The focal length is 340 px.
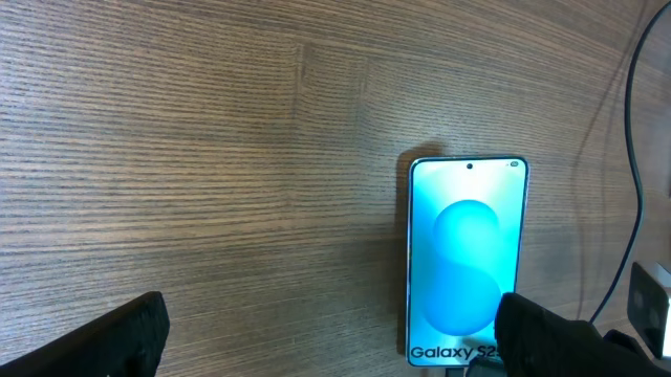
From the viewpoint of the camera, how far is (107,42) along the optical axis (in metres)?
0.129

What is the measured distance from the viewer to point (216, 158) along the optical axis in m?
0.155

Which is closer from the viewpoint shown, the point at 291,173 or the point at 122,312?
the point at 122,312

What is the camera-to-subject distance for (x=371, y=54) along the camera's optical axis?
18.1cm

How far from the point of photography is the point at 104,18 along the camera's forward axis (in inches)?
5.01

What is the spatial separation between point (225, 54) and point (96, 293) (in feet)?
0.383

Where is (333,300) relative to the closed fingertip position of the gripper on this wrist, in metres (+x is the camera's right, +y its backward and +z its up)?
(0.000, -0.105, -0.031)

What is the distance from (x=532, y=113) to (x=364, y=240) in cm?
16.1

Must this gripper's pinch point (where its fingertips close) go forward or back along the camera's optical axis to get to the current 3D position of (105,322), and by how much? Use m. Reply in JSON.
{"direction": "back", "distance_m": 0.024}

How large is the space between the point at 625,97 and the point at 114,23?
387mm

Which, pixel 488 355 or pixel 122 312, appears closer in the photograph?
pixel 122 312

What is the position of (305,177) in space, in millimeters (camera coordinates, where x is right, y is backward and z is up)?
(-16, -177, 6)

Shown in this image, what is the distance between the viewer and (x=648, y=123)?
33.0 centimetres

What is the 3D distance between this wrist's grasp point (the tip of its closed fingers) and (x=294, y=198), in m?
0.089

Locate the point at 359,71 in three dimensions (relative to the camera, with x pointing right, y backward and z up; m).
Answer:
(0.012, -0.179, 0.062)

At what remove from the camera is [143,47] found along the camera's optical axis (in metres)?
0.134

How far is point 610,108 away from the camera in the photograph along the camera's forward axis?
29.5 centimetres

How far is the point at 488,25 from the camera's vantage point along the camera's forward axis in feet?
0.699

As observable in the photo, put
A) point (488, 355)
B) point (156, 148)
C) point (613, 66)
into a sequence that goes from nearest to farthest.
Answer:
point (156, 148) → point (488, 355) → point (613, 66)

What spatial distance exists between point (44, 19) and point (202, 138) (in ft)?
0.217

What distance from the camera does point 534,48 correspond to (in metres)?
0.236

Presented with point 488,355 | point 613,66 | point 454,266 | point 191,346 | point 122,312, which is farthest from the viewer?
point 613,66

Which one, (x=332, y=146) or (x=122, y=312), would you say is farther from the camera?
(x=332, y=146)

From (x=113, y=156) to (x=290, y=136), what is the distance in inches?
3.00

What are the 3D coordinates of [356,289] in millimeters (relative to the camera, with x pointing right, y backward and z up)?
(12, -207, -61)

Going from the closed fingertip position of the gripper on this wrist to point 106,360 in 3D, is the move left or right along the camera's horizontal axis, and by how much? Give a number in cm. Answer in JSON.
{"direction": "left", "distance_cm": 4.7}

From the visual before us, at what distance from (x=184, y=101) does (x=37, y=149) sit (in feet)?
0.181
